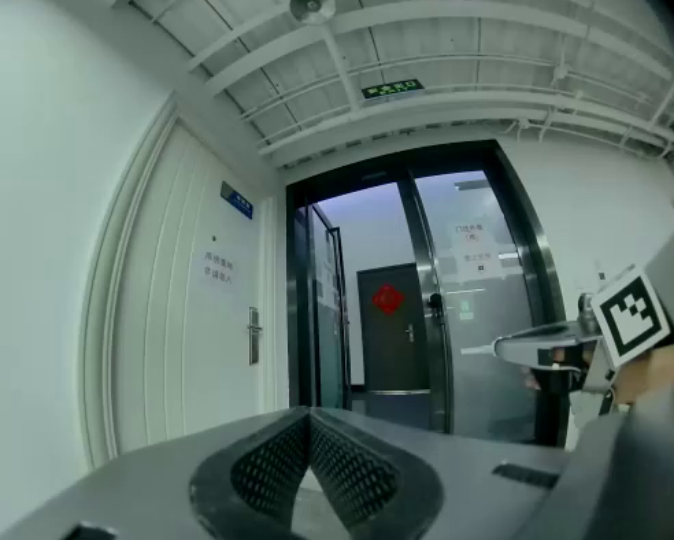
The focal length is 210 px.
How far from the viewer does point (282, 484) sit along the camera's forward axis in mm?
60

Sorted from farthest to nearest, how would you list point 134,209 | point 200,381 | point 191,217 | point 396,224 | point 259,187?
1. point 396,224
2. point 259,187
3. point 191,217
4. point 200,381
5. point 134,209

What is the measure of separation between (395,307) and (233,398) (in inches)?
130.38

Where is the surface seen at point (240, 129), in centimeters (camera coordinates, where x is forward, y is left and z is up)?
(124.4, 63.3, 101.4)

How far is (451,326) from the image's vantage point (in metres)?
1.157

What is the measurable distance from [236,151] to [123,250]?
100.2 centimetres

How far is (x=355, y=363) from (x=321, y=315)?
2429 mm

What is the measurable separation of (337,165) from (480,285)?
1.415 metres

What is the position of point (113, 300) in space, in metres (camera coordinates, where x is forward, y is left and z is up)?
(0.394, 0.651, -0.064)

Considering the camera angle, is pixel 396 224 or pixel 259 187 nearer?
pixel 259 187

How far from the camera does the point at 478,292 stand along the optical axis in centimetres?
118.2

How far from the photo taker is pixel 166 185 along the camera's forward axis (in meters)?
0.669

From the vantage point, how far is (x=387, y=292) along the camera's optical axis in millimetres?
3828

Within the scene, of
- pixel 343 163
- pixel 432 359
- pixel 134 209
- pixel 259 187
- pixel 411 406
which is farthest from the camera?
pixel 411 406

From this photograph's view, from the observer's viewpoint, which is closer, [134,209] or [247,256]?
[134,209]

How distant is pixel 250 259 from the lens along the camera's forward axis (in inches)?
45.73

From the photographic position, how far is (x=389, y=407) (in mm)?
3026

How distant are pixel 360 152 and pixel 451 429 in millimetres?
2105

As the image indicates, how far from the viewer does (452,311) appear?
118.2 cm

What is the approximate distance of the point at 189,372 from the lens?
2.011 ft

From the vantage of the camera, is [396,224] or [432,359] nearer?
[432,359]

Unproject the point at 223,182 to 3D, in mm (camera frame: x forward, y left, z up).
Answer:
(1039, 616, 513)

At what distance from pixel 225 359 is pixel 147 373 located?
0.387 metres
